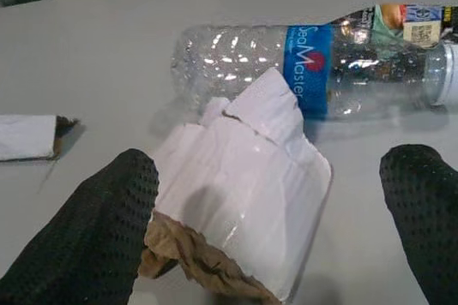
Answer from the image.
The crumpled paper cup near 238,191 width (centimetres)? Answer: Approximately 8.4 centimetres.
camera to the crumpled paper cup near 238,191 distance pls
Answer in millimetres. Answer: Somewhere near 138 millimetres.
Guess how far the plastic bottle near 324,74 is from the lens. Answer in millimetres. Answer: Roughly 177 millimetres from the viewpoint.
